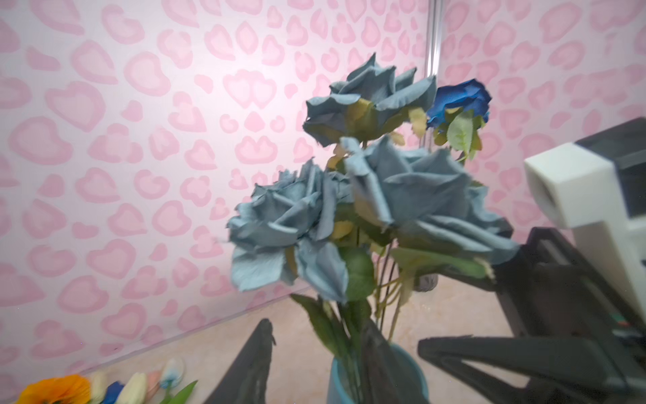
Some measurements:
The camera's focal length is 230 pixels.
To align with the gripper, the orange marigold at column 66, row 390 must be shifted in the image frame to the right.
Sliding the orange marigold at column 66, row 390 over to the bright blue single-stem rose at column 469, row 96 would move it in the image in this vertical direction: up.
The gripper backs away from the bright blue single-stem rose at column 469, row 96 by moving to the left.
